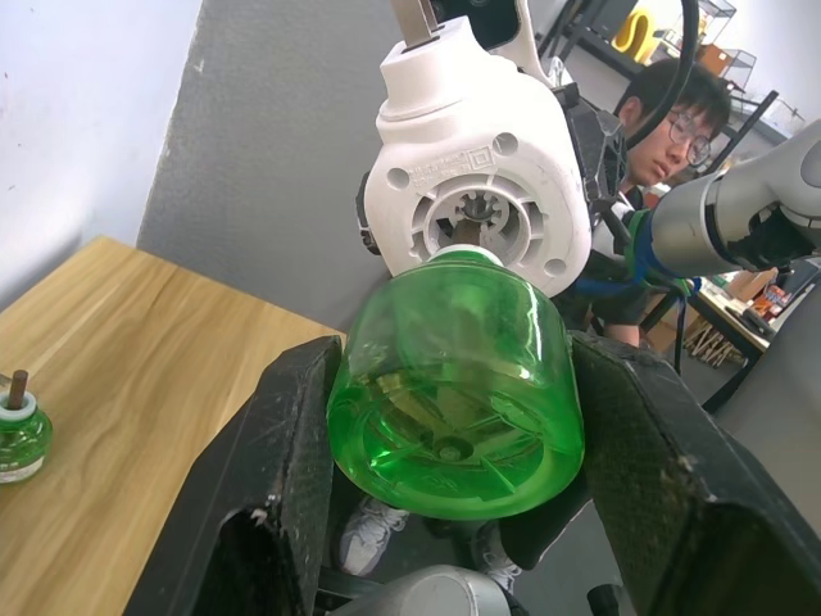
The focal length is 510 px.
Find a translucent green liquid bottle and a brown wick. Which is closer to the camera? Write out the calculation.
Translucent green liquid bottle: pixel (454, 385), depth: about 7.8 cm
Brown wick: pixel (18, 389), depth: about 30.4 cm
Compare the depths: 7.8 < 30.4
Closer: translucent green liquid bottle
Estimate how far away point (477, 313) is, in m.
0.085
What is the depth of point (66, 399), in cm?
35.7
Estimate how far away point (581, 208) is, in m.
0.119
